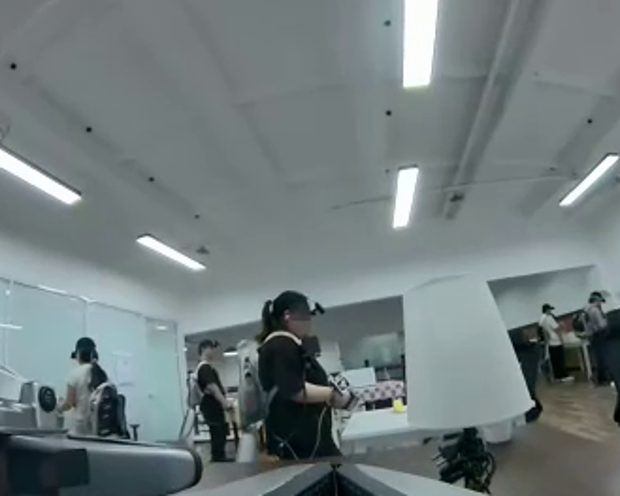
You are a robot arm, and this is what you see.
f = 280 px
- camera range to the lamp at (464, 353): 0.25 m
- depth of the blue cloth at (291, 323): No blue cloth in view
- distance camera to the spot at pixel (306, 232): 4.86 m
